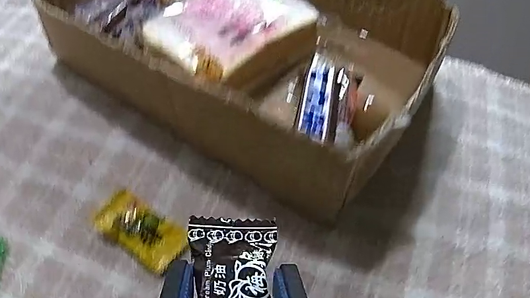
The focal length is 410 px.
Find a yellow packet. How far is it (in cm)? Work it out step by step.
Location: (125, 220)
Edge pixels: (126, 250), (155, 212)
Size in pixels = √((155 − 126)² + (250 − 212)²) = 48 px
Real size ≈ 2.4 cm
Distance from the camera = focal length × real size ÷ size in pixels = 410 × 2.4 ÷ 48 = 20.5 cm
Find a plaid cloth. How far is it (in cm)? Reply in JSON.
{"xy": [495, 247], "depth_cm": 19.2}
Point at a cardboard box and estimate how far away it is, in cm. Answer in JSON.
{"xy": [408, 20], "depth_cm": 25.6}
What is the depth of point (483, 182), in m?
0.217
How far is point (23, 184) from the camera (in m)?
0.231
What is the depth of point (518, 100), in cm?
25.6
